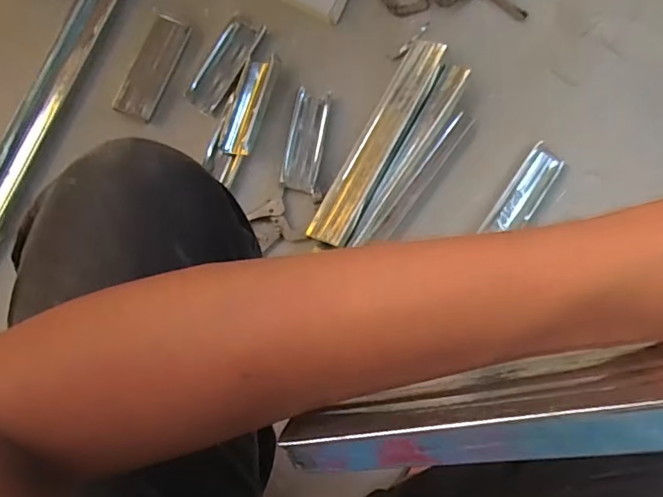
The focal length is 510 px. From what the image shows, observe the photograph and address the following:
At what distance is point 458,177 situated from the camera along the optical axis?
69.8 cm

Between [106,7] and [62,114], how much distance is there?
15.1 centimetres

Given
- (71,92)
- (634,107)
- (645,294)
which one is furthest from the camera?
(634,107)

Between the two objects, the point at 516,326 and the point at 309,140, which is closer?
the point at 516,326

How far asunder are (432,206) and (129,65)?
17.31 inches

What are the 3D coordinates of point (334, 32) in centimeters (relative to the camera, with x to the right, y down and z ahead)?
(0.3, -29.6, 71.0)

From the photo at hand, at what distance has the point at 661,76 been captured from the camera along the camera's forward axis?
0.738 meters

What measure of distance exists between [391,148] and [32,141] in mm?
456

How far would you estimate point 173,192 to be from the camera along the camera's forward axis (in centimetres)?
26.0

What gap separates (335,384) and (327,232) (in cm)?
48.7

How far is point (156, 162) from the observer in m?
0.263

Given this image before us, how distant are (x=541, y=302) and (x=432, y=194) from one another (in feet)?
1.837

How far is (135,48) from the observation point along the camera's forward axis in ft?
2.179

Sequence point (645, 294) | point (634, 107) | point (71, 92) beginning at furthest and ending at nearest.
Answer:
point (634, 107), point (71, 92), point (645, 294)

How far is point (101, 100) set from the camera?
0.662m

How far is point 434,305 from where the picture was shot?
149 mm

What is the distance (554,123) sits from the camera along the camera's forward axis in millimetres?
712

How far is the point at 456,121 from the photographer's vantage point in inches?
27.17

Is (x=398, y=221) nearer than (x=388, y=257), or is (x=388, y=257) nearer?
(x=388, y=257)

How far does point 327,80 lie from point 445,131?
173 millimetres

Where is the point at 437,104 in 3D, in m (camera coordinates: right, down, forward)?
(0.140, -0.190, 0.689)

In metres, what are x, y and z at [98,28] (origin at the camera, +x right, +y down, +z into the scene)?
(-0.304, -0.288, 0.666)

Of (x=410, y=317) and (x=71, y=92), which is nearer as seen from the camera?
(x=410, y=317)
